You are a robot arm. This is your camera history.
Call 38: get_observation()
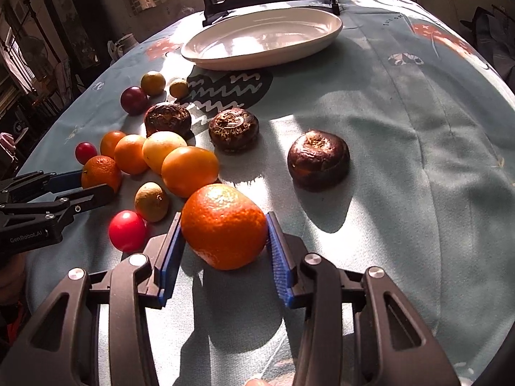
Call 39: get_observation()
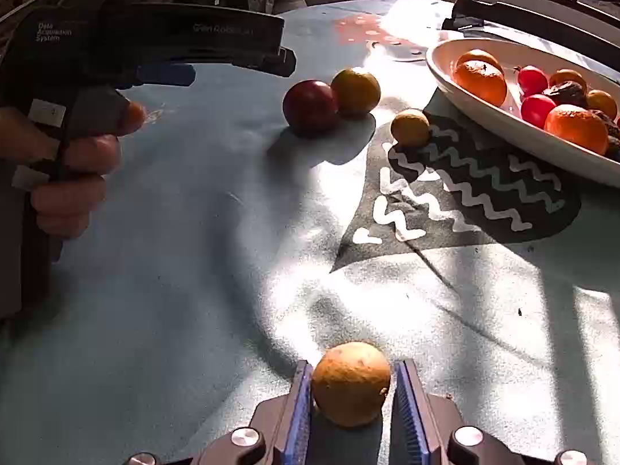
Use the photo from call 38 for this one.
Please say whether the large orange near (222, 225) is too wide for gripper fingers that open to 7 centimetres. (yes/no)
No
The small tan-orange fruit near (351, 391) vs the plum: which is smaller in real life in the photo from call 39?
The small tan-orange fruit
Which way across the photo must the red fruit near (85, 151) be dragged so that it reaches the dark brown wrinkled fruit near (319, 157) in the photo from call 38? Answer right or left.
Right
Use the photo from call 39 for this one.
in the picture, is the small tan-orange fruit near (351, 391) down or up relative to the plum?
Down
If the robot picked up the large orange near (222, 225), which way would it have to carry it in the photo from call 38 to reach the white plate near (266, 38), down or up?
Up
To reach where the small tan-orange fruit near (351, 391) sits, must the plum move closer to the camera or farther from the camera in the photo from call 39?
Closer
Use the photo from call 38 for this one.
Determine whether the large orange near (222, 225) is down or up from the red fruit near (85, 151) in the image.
Down
